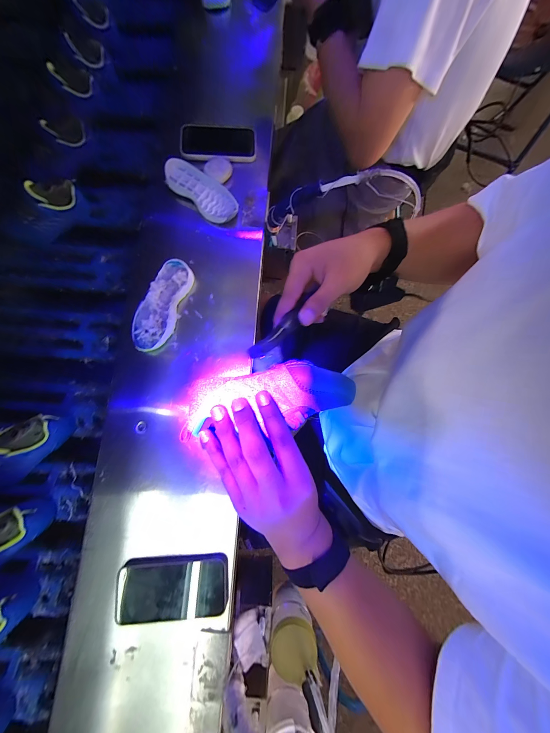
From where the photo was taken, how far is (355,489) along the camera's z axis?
44.4 cm

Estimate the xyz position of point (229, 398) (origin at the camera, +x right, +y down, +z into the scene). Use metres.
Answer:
(-0.043, 0.030, 0.240)

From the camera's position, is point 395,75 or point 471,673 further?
point 395,75

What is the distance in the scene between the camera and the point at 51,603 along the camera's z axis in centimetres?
42.2

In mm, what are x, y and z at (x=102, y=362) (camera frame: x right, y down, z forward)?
(-338, -8, 496)

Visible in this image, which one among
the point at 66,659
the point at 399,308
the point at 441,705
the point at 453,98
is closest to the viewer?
the point at 441,705

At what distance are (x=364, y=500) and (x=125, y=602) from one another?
0.406 metres

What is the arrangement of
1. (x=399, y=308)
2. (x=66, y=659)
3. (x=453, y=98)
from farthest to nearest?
(x=399, y=308) → (x=453, y=98) → (x=66, y=659)

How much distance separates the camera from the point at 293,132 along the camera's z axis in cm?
73.8

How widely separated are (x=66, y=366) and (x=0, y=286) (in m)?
0.241

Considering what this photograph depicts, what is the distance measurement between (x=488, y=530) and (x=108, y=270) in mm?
695

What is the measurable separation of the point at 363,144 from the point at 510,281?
1.370ft

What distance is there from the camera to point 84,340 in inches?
19.87

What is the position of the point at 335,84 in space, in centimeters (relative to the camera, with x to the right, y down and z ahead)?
(10.1, -47.3, 42.3)

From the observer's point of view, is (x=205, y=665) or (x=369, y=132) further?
(x=369, y=132)

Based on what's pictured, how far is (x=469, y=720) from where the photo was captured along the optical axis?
0.189 meters

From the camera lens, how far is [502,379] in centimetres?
20.7

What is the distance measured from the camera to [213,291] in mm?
572

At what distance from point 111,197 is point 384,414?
0.751 metres

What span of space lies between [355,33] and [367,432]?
2.169 feet

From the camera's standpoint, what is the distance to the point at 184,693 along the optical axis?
38.1 cm

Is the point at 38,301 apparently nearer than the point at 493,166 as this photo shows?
Yes

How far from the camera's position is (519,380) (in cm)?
19.7
